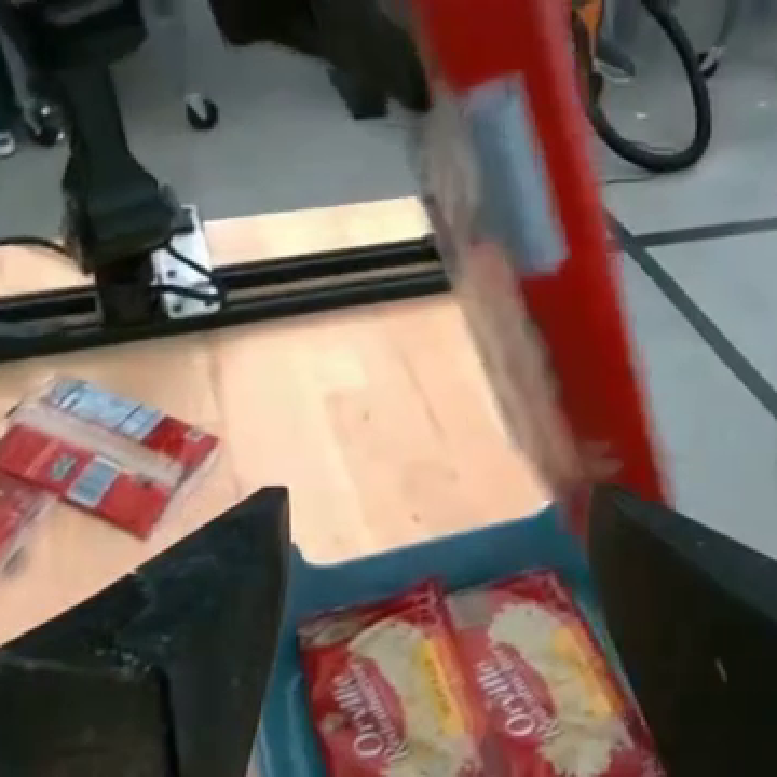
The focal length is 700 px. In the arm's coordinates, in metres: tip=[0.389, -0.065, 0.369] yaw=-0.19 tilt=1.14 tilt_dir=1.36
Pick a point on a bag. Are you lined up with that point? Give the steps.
Bag: pixel (525, 238)
Going straight down, the gripper lands: below the picture
Error right in the picture ≈ 0.017 m
Error up in the picture ≈ 0.040 m
Picture right, in the arm's axes = (cos(yaw), sin(yaw)) = (cos(-0.19), sin(-0.19)) = (0.982, -0.189)
Picture up, in the arm's axes = (-sin(yaw), cos(yaw)) = (0.189, 0.982)
Move = error right × picture right + error up × picture up = 0.017 × (0.982, -0.189) + 0.040 × (0.189, 0.982) = (0.024, 0.036) m
New position = tip + move = (0.389, -0.065) + (0.024, 0.036) = (0.413, -0.029) m
Distance to move = √(0.024² + 0.036²) = 0.043 m
Lined up (within 0.02 m)? 0.043 ≥ 0.02, so no
